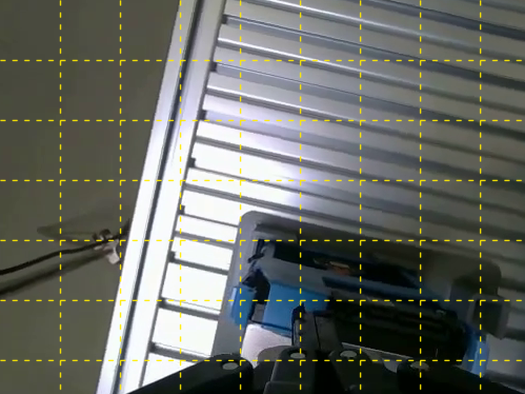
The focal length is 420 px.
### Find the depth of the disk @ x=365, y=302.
19.2 cm

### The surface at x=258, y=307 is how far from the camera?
18.7 cm

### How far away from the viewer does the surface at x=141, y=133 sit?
112.6 cm

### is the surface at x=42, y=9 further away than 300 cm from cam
no

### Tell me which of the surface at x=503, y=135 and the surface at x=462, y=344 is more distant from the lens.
the surface at x=503, y=135

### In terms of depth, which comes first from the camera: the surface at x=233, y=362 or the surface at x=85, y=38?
the surface at x=233, y=362

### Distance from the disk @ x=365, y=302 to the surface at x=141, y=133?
102.9 cm

